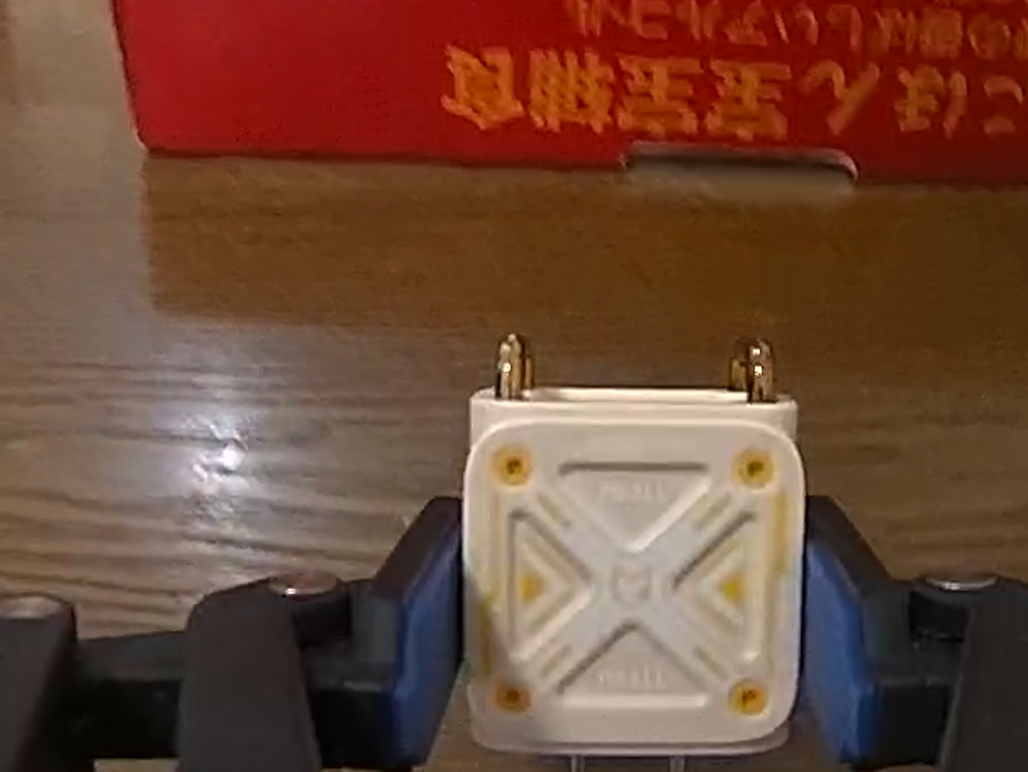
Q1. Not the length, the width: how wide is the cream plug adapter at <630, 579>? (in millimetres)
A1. 34 mm

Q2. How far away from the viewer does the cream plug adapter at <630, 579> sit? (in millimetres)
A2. 124 mm

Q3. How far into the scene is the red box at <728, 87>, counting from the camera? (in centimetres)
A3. 31 cm

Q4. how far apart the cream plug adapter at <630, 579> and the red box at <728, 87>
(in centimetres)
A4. 20 cm

